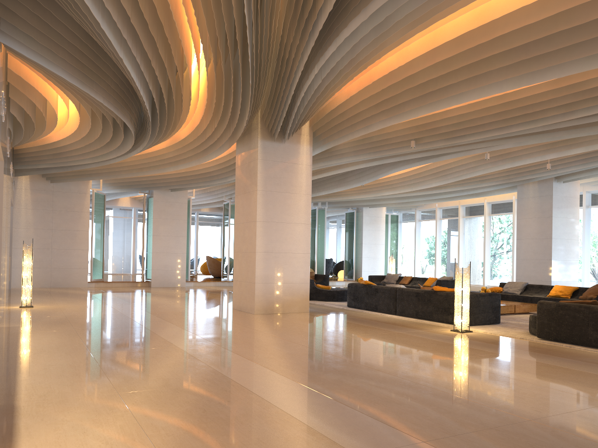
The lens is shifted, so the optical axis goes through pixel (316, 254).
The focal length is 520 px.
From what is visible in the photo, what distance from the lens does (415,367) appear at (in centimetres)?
553

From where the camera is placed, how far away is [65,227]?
17596 millimetres

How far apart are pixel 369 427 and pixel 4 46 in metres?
6.77

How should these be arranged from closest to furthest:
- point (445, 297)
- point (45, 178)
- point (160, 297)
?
point (445, 297)
point (160, 297)
point (45, 178)

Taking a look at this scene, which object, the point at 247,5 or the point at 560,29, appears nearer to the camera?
the point at 247,5

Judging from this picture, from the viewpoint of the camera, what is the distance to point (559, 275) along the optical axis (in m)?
15.1

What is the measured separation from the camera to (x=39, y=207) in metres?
17.2

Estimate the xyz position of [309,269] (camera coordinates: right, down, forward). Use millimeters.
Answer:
(-164, 338, 10994)

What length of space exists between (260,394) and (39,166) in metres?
12.8

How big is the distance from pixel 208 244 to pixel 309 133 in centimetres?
1771

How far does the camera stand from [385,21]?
570 cm

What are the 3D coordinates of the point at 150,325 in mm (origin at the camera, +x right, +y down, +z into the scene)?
(-2718, 1165, 8451)

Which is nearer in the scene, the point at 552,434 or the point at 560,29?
the point at 552,434

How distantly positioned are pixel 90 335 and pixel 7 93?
4.97 meters

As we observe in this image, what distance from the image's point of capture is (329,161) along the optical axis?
507 inches

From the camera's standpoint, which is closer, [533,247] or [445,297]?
[445,297]

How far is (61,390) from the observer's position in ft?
14.1

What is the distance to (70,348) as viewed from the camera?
621cm

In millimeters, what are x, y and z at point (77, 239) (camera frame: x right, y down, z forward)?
(-8207, -495, 17785)

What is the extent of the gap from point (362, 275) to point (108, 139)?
45.9 ft

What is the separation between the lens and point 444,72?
7.20 m

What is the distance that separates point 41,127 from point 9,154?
5.32 ft

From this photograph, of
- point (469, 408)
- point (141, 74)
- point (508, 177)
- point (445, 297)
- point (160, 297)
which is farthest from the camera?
point (508, 177)
